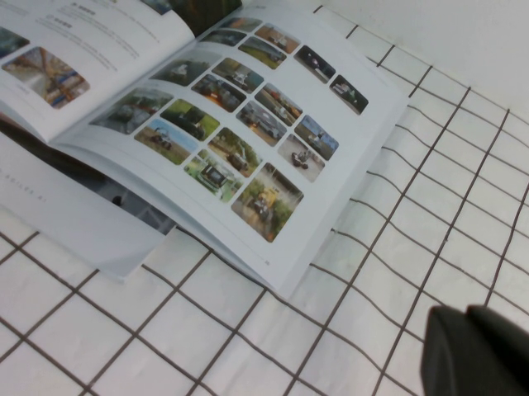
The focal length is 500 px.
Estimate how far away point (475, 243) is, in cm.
42.8
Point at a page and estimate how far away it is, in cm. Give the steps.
Position in the image: (252, 132)
Edge pixels: (162, 66), (351, 190)
Size in pixels = sqrt((351 - 162)^2 + (190 - 66)^2) = 226 px
Actual size ≈ 19.5 cm
Depth = focal length * actual size / size in pixels = 500 * 19.5 / 226 = 43.1 cm
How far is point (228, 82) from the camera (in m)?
0.424
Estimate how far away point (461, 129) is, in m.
0.517
